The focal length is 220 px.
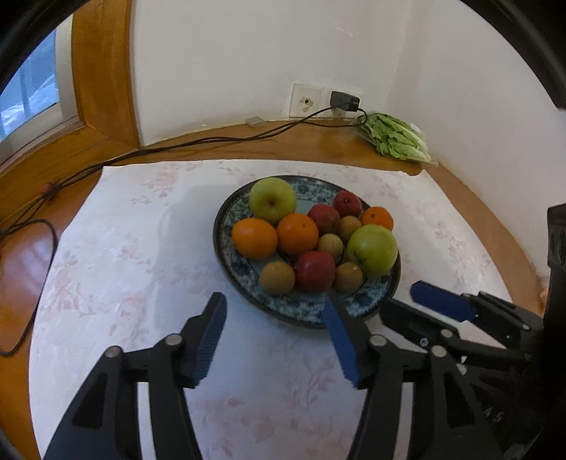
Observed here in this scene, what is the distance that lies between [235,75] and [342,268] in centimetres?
39.1

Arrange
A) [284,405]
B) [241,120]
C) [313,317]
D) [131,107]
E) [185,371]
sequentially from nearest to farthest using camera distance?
[185,371] → [284,405] → [313,317] → [131,107] → [241,120]

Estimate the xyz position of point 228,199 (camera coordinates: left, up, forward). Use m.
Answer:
(0.043, 0.040, 0.200)

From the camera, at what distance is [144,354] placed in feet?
0.225

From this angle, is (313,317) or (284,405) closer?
(284,405)

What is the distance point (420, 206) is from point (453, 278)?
0.440 feet

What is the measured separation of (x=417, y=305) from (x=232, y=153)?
323 mm

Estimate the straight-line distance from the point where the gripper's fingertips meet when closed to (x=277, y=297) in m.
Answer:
0.027

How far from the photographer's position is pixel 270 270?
14.9cm

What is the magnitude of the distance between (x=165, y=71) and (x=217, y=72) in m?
0.096

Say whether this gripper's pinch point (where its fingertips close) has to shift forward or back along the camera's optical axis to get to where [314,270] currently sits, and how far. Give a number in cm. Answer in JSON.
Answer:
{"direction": "forward", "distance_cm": 2.0}

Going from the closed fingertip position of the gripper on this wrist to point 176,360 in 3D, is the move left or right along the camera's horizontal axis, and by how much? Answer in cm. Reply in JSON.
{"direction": "left", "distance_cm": 3.5}

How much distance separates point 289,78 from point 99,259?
1.566 ft

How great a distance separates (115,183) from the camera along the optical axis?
0.231 metres

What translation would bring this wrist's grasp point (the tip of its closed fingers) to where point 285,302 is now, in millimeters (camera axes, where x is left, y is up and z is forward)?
(-9, -10, 24)

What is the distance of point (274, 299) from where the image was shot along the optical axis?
0.502ft

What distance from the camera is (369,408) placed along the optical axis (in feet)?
0.144

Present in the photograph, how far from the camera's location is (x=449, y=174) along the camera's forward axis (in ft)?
1.528

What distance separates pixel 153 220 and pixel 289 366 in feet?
0.604

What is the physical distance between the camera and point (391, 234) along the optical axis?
16.3cm

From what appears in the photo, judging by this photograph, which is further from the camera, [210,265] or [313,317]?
[210,265]

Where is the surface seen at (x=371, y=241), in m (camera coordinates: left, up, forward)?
(-0.076, 0.000, 0.158)

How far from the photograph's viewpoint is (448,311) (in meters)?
0.115

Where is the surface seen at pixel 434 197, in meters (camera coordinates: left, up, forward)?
(-0.293, 0.080, 0.313)

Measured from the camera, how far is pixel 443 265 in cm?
21.1

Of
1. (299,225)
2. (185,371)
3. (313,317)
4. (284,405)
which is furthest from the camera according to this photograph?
(299,225)
